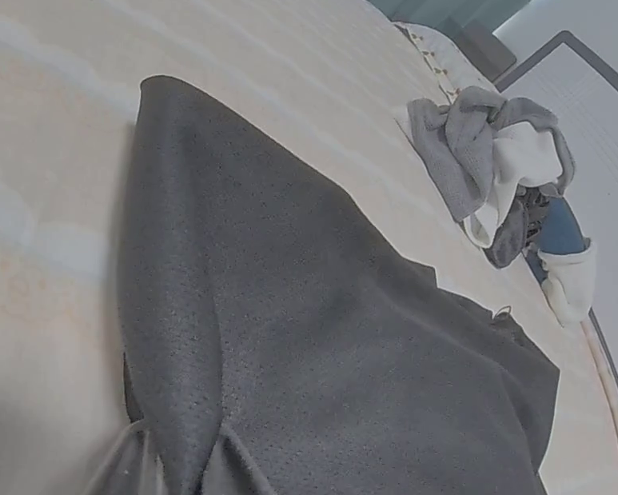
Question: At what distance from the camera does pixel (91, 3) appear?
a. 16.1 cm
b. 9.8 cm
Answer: a

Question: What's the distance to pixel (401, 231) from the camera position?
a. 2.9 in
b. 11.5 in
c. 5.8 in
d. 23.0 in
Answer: b

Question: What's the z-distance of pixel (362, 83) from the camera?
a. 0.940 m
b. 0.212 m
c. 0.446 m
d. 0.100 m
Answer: c

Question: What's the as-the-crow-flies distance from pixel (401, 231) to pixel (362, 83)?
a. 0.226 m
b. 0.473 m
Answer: a

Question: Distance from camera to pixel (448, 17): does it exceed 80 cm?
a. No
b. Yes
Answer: b

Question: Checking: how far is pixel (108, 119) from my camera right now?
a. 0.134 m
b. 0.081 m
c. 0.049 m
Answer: a

